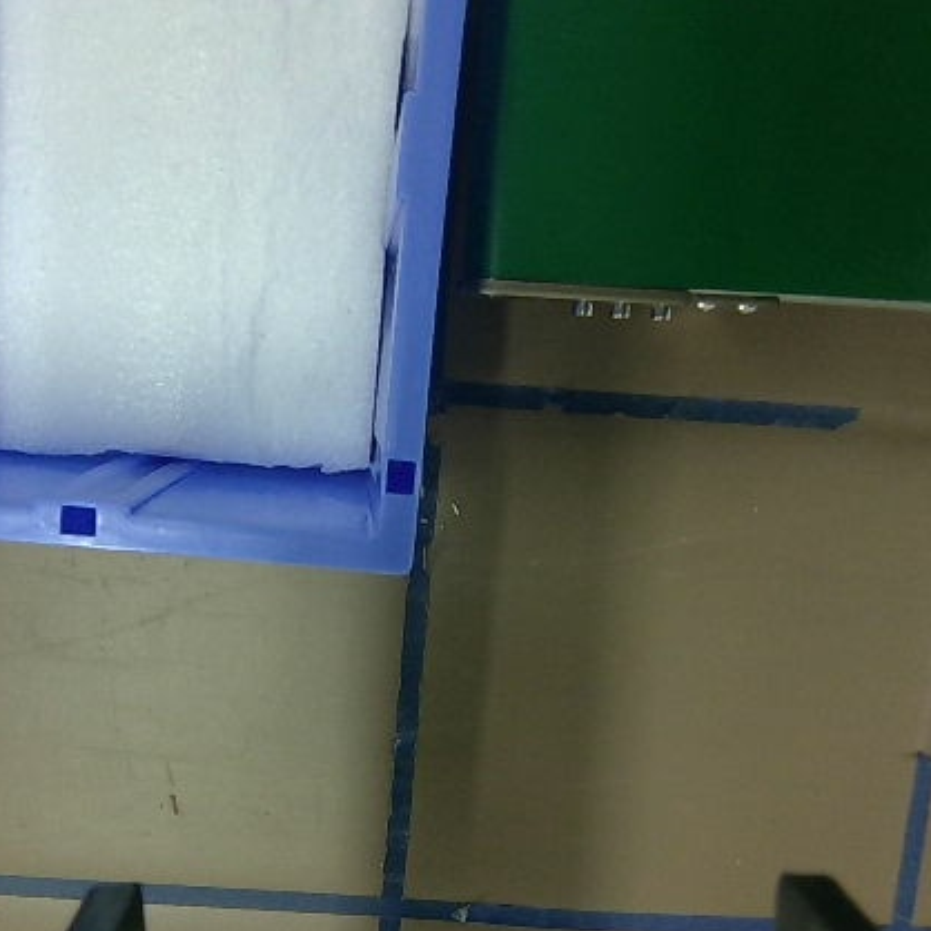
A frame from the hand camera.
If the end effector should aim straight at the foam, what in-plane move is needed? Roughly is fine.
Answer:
Shift 9 cm to the left and 17 cm up.
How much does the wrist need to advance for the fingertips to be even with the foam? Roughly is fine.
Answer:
Looks like 26 cm.
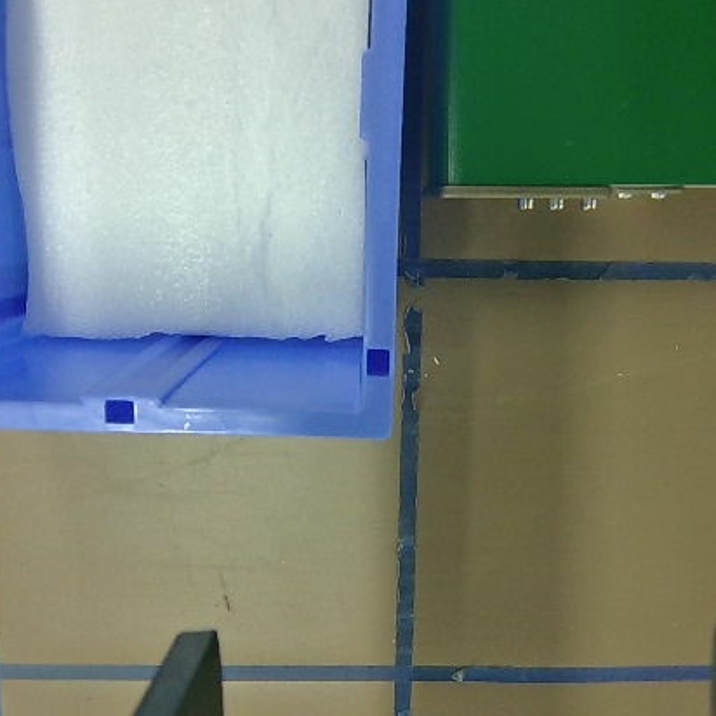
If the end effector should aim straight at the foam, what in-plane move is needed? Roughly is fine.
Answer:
Shift 11 cm to the left and 17 cm up.
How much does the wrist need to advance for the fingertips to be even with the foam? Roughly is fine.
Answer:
Looks like 24 cm.
